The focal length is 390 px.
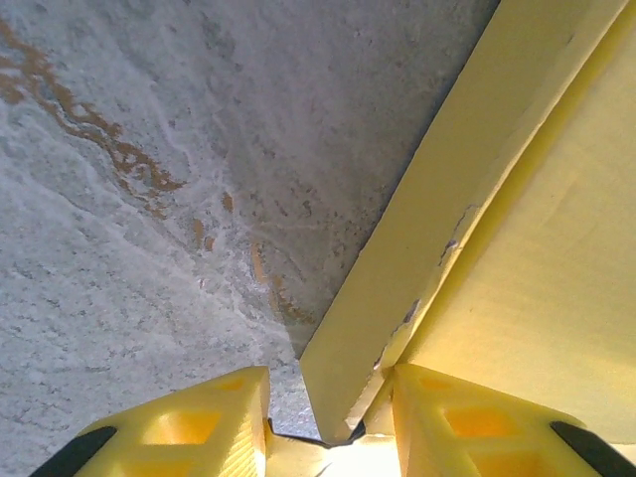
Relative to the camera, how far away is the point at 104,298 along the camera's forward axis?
0.087m

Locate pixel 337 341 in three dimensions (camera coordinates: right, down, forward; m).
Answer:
(0.004, 0.027, 0.103)

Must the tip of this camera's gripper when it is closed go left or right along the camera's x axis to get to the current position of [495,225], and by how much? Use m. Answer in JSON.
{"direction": "right", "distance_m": 0.033}

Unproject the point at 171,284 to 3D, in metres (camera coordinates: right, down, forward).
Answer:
(-0.036, 0.011, 0.092)

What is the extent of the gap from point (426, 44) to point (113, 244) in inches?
3.24

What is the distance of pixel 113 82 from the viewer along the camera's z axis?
6.9 cm

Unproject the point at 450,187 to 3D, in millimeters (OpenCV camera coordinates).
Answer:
(27, -11, 83)

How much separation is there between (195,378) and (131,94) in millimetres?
74

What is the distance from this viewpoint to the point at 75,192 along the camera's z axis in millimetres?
75

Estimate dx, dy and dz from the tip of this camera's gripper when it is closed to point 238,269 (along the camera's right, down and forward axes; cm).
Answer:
(-2.2, -2.7, 0.4)

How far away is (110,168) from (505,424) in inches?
3.39

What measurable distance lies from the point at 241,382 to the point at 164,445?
23 millimetres

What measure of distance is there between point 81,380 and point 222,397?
0.045m

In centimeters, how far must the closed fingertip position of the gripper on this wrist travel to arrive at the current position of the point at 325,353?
1.4

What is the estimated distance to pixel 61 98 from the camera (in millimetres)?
68

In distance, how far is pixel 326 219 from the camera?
0.327 feet

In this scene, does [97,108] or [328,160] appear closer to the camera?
[97,108]

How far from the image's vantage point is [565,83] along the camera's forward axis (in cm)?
6.8

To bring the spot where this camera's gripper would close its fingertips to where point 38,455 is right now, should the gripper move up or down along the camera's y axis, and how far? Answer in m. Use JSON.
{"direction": "down", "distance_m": 0.021}

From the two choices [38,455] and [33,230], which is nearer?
[33,230]

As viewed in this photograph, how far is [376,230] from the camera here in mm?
105

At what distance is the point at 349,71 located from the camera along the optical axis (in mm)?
85

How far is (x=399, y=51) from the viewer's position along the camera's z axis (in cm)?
8.7

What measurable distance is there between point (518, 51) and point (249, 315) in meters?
0.087
